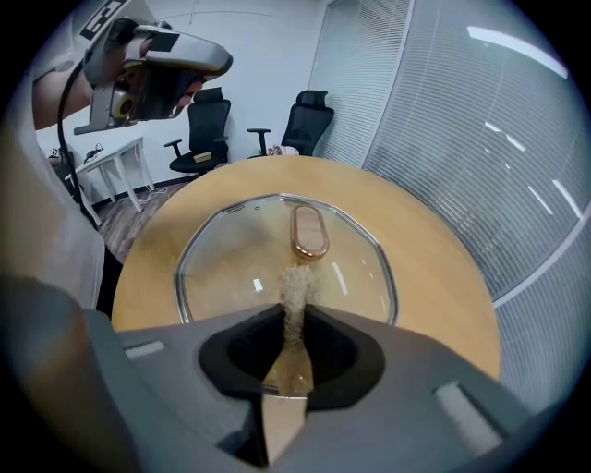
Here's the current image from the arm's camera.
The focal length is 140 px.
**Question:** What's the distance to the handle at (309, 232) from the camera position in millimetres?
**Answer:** Roughly 135 mm.

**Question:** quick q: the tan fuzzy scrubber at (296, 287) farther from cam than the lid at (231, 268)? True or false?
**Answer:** false

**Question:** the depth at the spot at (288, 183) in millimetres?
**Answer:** Close to 356 mm.

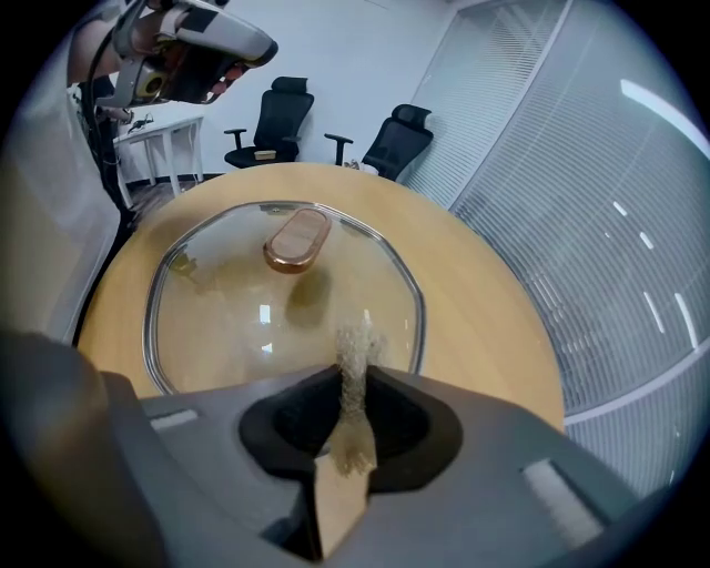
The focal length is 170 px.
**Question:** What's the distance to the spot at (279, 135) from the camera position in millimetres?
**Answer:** Roughly 1175 mm.

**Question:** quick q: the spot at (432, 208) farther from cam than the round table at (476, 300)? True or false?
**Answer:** true

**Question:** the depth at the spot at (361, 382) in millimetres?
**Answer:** Close to 99 mm.

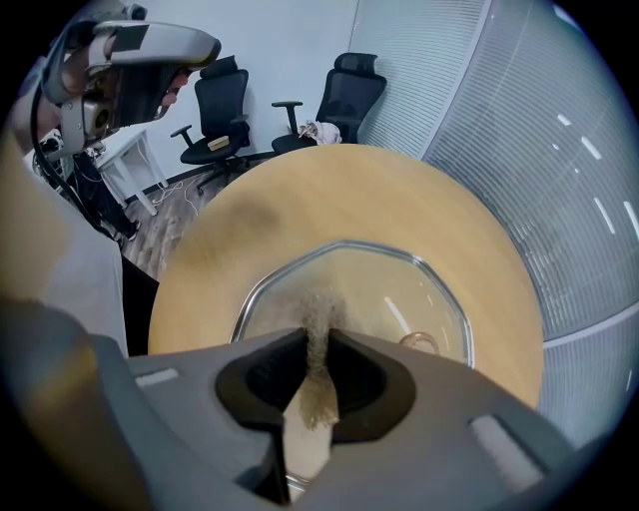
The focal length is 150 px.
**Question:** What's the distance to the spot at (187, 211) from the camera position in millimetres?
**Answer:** Roughly 1111 mm.

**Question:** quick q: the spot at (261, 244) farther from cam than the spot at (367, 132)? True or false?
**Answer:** false

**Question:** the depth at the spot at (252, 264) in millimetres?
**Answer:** Close to 173 mm.

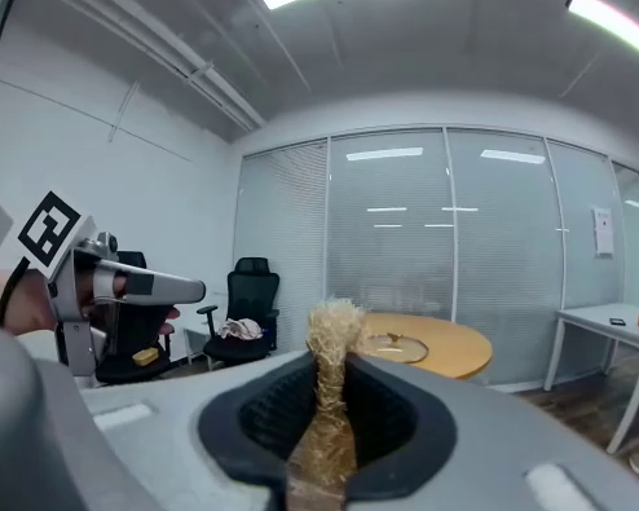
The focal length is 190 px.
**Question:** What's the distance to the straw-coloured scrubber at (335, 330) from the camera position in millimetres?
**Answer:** Roughly 101 mm.

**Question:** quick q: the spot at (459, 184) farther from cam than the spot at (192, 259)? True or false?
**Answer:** false

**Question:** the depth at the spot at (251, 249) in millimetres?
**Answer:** Close to 2091 mm.

